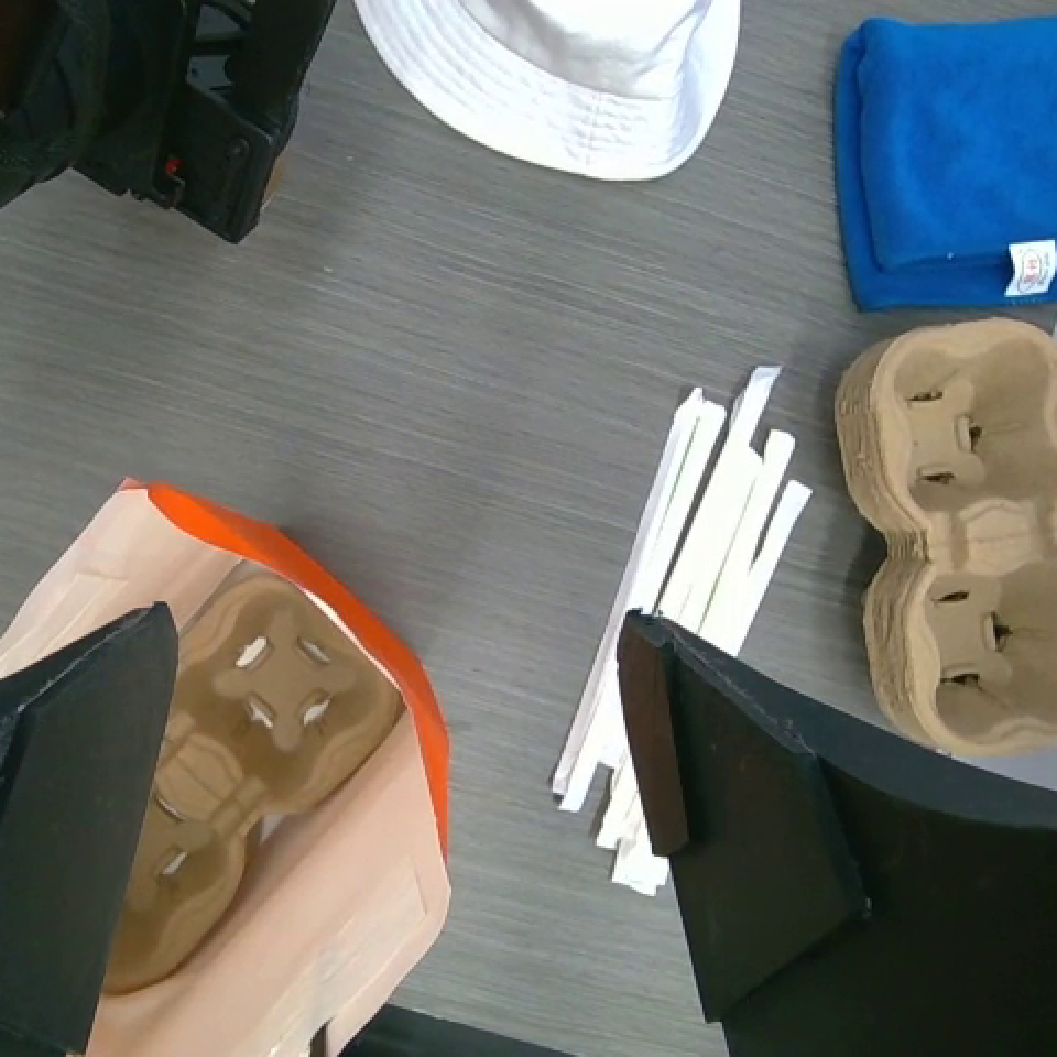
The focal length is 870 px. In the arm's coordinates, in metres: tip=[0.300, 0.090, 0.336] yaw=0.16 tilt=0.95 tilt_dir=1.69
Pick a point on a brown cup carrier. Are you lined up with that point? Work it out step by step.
Brown cup carrier: at (987, 622)
Spot straight below the gripper: (367, 602)
Gap right in the picture ≈ 0.331 m
Gap up in the picture ≈ -0.007 m
Picture right, in the arm's axes = (cos(yaw), sin(yaw)) = (cos(0.16), sin(0.16)) = (0.987, 0.159)
Picture up, in the arm's axes = (-sin(yaw), cos(yaw)) = (-0.159, 0.987)
Move = gap right × picture right + gap up × picture up = 0.331 × (0.987, 0.159) + (-0.007) × (-0.159, 0.987) = (0.328, 0.046) m
Target = tip + move = (0.300, 0.090) + (0.328, 0.046) = (0.628, 0.136) m
Length of the move = √(0.328² + 0.046²) = 0.331 m
Lined up (within 0.02 m)? 0.331 ≥ 0.02, so no
